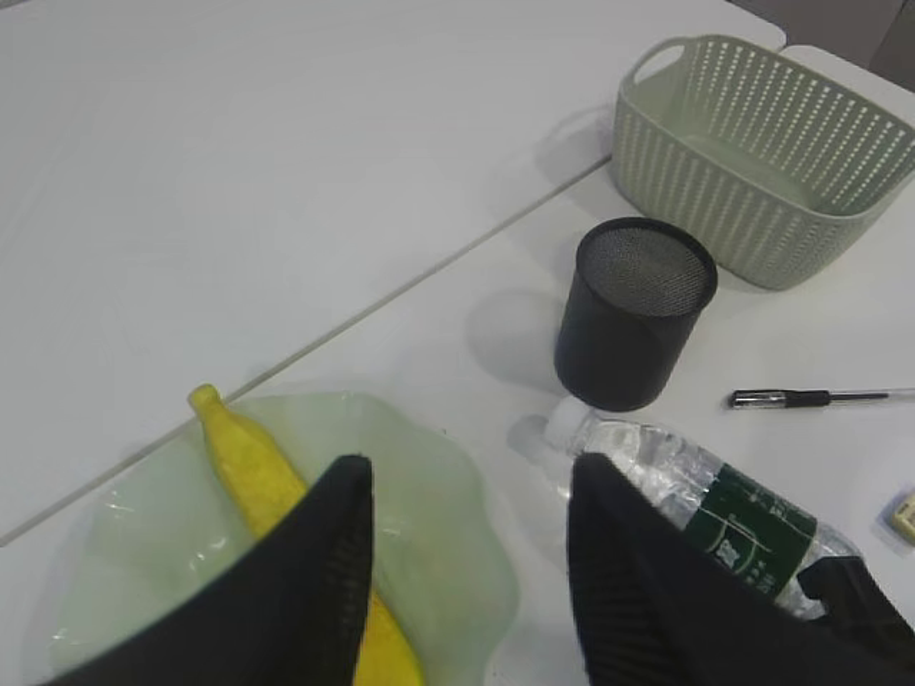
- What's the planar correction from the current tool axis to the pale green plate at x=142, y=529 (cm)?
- left 17.0cm and down 16.4cm
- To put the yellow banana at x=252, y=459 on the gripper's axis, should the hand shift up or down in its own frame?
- down
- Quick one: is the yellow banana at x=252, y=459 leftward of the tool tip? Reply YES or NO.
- YES
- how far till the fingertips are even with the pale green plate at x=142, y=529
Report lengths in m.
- 0.206m
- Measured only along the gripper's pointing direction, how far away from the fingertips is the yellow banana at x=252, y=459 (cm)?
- 22.5cm
